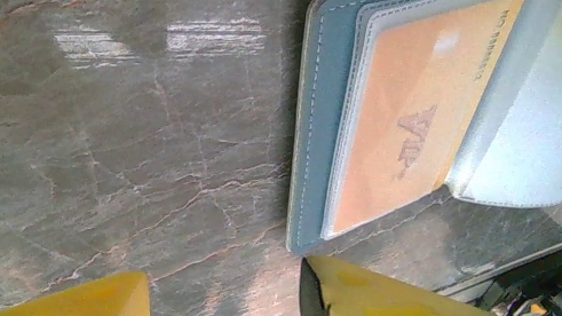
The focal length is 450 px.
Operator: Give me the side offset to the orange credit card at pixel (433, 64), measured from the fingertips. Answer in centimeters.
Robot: Should be 6.0 cm right.
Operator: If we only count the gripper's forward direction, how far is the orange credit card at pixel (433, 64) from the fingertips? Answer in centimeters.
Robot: That'd be 5.5 cm.
